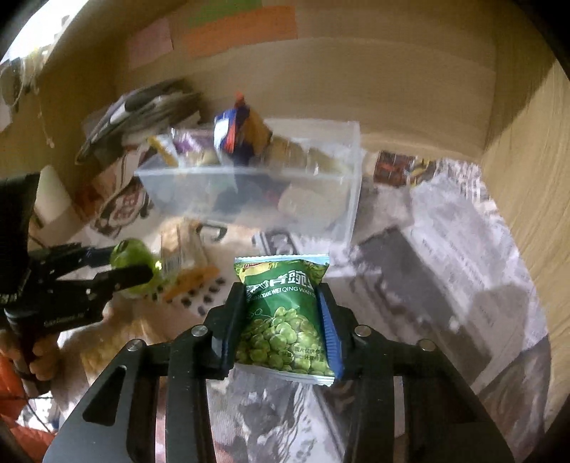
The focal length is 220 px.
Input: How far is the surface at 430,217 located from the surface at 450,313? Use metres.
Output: 0.124
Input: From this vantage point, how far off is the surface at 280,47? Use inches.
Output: 9.5
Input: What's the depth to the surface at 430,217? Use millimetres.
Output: 213
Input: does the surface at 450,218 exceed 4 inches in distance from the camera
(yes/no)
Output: yes
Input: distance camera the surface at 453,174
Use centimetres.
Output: 26.1
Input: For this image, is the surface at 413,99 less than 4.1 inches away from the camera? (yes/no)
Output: no
